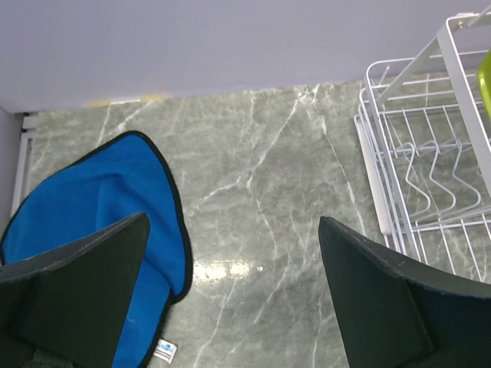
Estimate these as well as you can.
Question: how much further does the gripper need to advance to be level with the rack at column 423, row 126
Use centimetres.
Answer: Estimated 27.5 cm.

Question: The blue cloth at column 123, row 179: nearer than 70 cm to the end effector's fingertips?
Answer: yes

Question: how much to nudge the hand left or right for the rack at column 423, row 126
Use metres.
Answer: For the rack at column 423, row 126: 0.271 m to the right.

